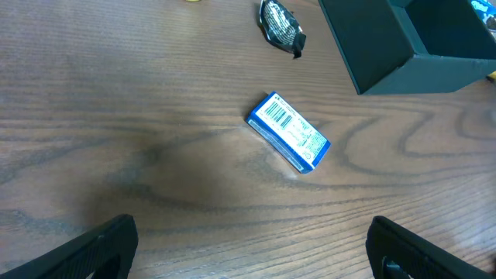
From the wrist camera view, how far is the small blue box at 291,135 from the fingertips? 0.145 m
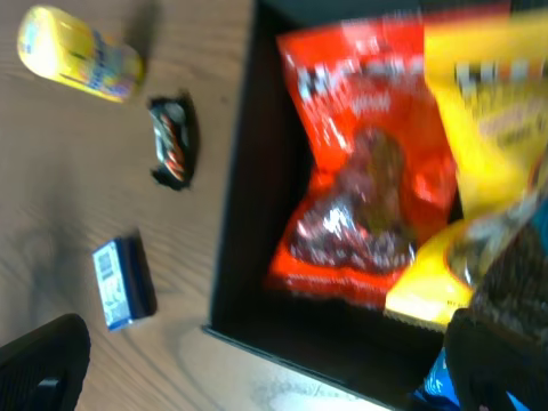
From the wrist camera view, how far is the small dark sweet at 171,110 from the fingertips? 0.253 m
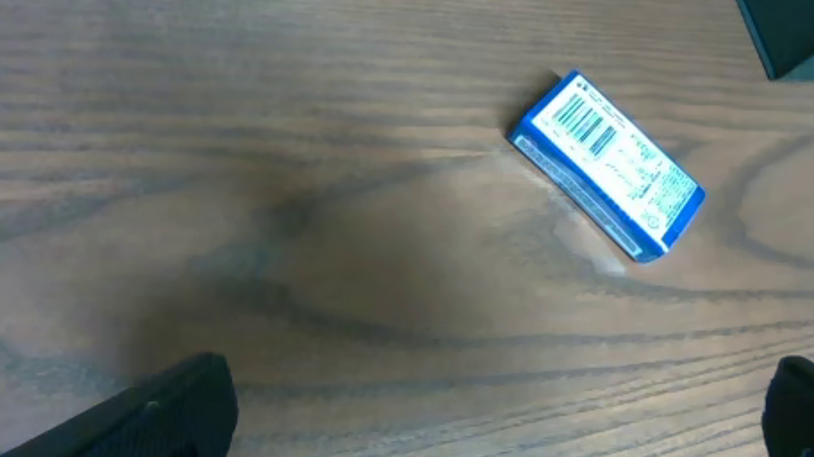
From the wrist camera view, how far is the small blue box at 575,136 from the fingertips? 0.145 m
